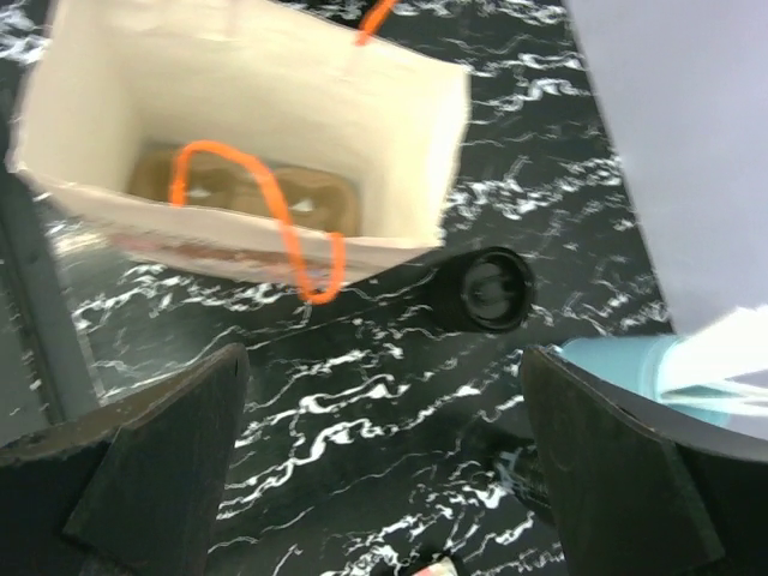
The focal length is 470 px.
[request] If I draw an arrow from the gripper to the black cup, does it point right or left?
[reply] Right.
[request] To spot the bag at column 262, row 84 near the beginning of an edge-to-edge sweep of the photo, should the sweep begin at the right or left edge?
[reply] Left.
